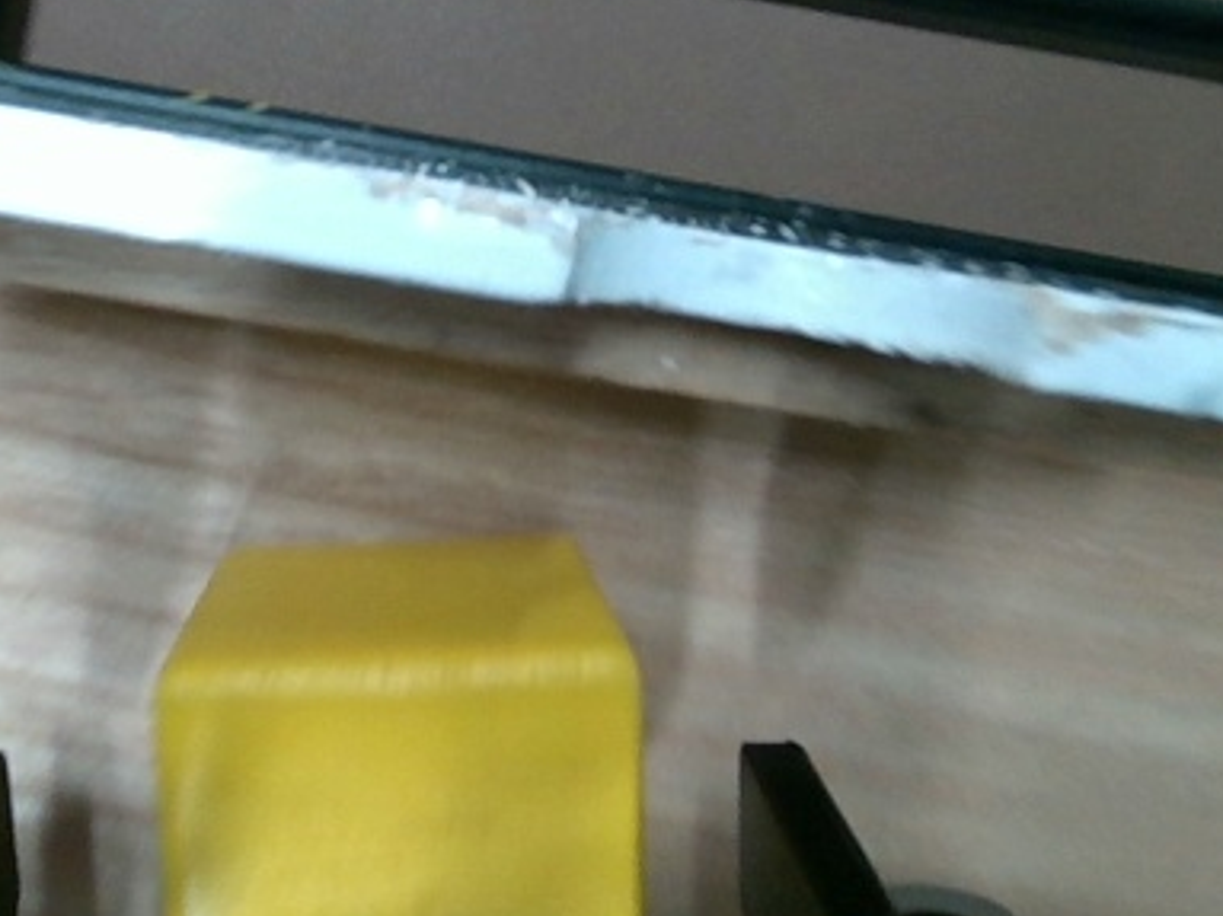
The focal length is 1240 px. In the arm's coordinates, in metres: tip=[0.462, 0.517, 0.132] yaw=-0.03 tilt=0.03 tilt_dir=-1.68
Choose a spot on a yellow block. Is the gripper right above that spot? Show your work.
Yellow block: pixel (403, 828)
Where the gripper would land: (376, 767)
Offset right in the picture ≈ 0.005 m
Offset up in the picture ≈ 0.017 m (measured parallel to the ground, though from here the point appears below the landing spot)
Picture right, in the arm's axes = (cos(yaw), sin(yaw)) = (cos(-0.03), sin(-0.03)) = (1.000, -0.030)
Picture up, in the arm's axes = (-sin(yaw), cos(yaw)) = (0.030, 1.000)
Move = offset right * picture right + offset up * picture up = 0.005 * (1.000, -0.030) + 0.017 * (0.030, 1.000) = (0.006, 0.017) m
Target = tip + move = (0.462, 0.517) + (0.006, 0.017) = (0.468, 0.534) m
Distance to move = sqrt(0.006^2 + 0.017^2) = 0.018 m
Lined up (within 0.02 m)? 0.018 < 0.02, so yes
